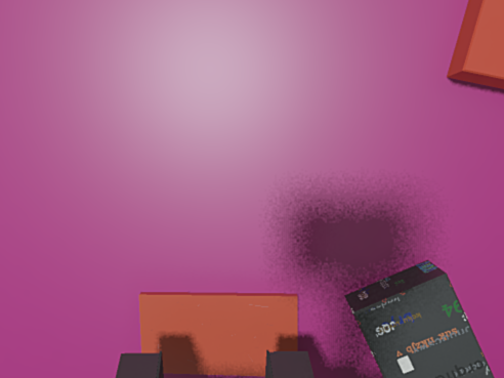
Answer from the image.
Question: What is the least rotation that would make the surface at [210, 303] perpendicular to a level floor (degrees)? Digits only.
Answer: 90

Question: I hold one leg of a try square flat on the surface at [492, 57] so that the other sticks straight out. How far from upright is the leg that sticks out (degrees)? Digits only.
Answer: 0

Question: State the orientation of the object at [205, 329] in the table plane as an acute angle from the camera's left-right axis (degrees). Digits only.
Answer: 1

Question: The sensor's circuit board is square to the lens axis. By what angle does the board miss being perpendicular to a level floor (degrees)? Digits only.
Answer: 85

